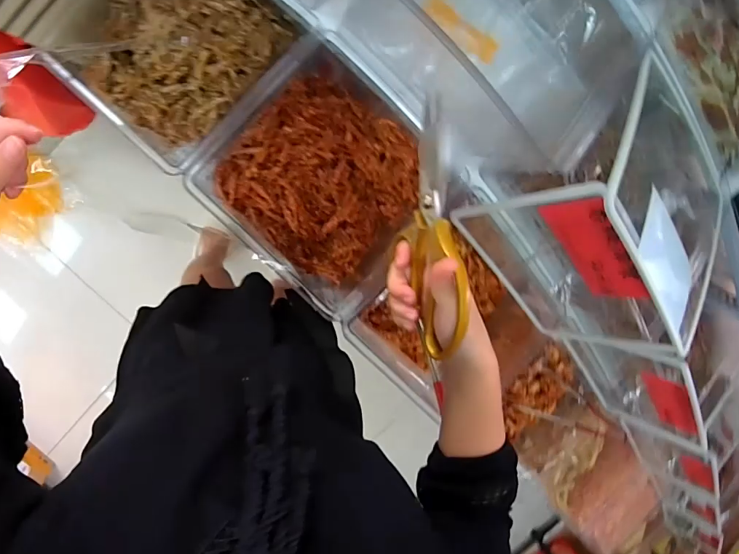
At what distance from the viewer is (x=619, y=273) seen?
484 millimetres

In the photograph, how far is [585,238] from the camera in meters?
0.483

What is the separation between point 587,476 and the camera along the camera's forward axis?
43.06 inches

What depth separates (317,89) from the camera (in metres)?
0.640

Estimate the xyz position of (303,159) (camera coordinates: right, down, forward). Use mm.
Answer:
(-87, -160, 596)

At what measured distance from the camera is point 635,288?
1.615 feet

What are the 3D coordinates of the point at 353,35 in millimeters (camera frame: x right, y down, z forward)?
(-6, -329, 556)

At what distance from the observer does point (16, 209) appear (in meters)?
0.936

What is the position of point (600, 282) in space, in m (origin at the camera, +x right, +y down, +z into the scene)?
(0.296, 0.009, 0.516)

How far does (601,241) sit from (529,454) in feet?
2.456

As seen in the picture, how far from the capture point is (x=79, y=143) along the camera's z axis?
3.213 ft

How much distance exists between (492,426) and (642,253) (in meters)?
0.242

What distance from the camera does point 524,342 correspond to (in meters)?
0.871

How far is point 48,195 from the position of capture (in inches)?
41.22
